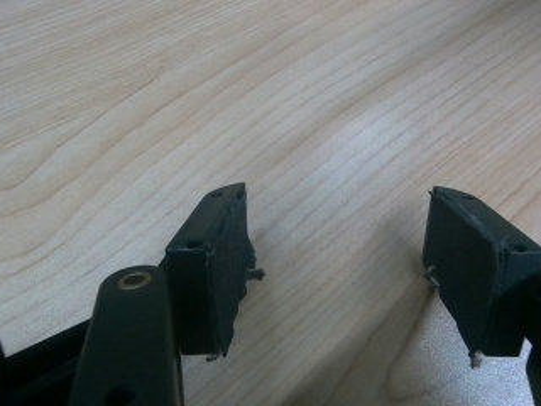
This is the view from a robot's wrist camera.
range to the surface at <425, 266> ... 104 millimeters
the surface at <38, 242> depth ... 117 millimeters
measured depth of the surface at <264, 344> ... 98 millimeters
d_depth(the surface at <210, 381>, the surface at <191, 349>) ... 24 millimeters
true distance the surface at <369, 325> to the surface at <17, 232> ... 108 millimeters
